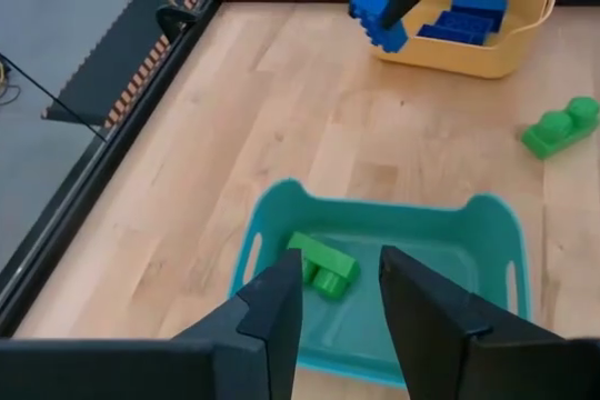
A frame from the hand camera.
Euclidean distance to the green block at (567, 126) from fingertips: 34 cm
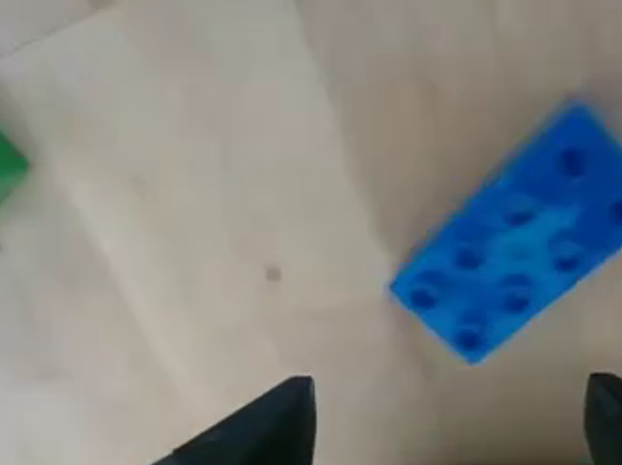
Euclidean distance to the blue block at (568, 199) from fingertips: 6 cm
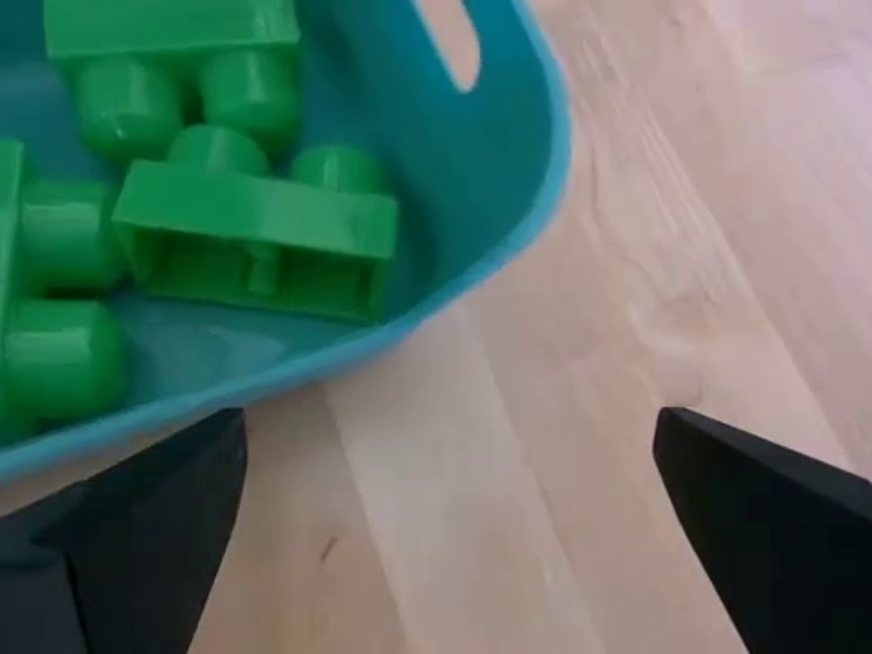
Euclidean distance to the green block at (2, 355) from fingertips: 9 cm
